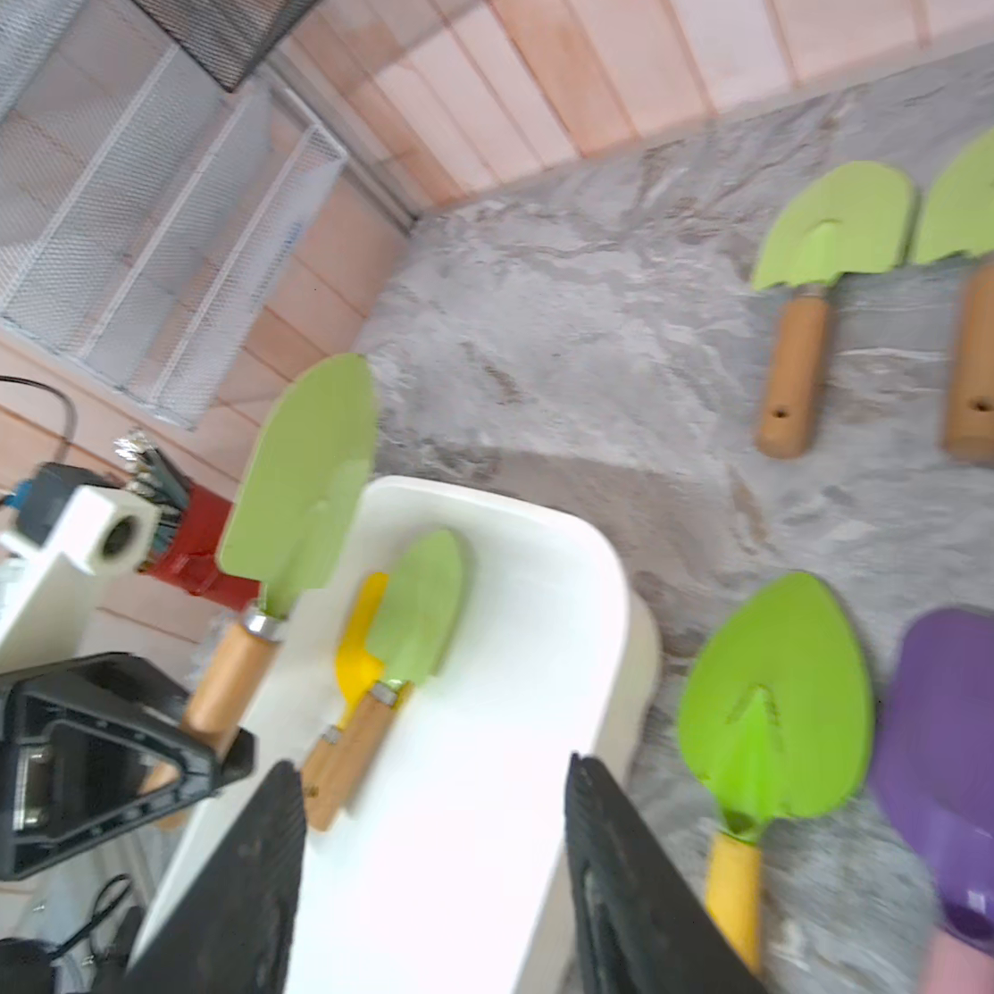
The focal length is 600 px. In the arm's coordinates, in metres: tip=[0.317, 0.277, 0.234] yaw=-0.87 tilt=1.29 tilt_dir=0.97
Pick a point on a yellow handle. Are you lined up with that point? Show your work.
Yellow handle: pixel (734, 859)
Where the gripper would land if lowered straight down: (855, 927)
Gap right in the image: about -0.026 m
Gap up in the image: about 0.018 m
Image right, in the arm's axes = (cos(yaw), sin(yaw)) = (cos(-0.87), sin(-0.87)) = (0.645, -0.764)
Image up, in the arm's axes = (-sin(yaw), cos(yaw)) = (0.764, 0.645)
Move = gap right * image right + gap up * image up = -0.026 * (0.645, -0.764) + 0.018 * (0.764, 0.645) = (-0.003, 0.031) m
Goal = tip + move = (0.317, 0.277) + (-0.003, 0.031) = (0.314, 0.308) m
Distance to move = sqrt((-0.003)^2 + 0.031^2) = 0.031 m
Lined up (within 0.02 m)? 0.031 >= 0.02, so no
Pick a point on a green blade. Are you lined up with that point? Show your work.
Green blade: pixel (311, 462)
Where the gripper would land if lowered straight down: (855, 927)
Gap right in the image: about -0.093 m
Gap up in the image: about 0.132 m
Image right, in the arm's axes = (cos(yaw), sin(yaw)) = (cos(-0.87), sin(-0.87)) = (0.645, -0.764)
Image up, in the arm's axes = (-sin(yaw), cos(yaw)) = (0.764, 0.645)
Move = gap right * image right + gap up * image up = -0.093 * (0.645, -0.764) + 0.132 * (0.764, 0.645) = (0.041, 0.156) m
Goal = tip + move = (0.317, 0.277) + (0.041, 0.156) = (0.358, 0.433) m
Distance to move = sqrt(0.041^2 + 0.156^2) = 0.161 m
Lined up (within 0.02 m)? 0.161 >= 0.02, so no
